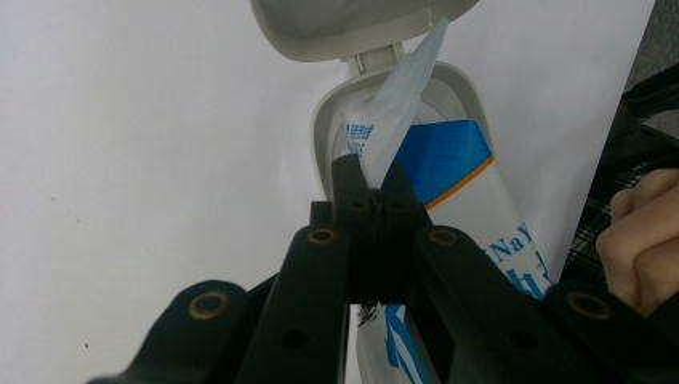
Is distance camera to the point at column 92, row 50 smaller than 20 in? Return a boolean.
True
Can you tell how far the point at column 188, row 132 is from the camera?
About 248 mm.
